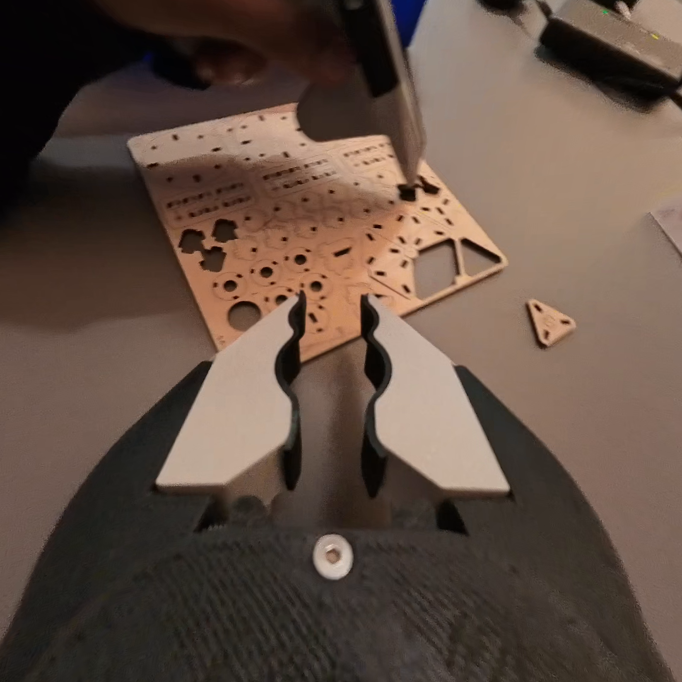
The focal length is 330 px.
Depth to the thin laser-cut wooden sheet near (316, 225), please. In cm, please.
20.4 cm
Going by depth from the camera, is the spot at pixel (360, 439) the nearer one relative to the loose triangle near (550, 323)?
Yes
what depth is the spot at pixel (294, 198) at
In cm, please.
21.0 cm
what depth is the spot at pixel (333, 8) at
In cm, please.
13.1 cm
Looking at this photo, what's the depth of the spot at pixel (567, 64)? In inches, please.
12.8 in
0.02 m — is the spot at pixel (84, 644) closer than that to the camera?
No
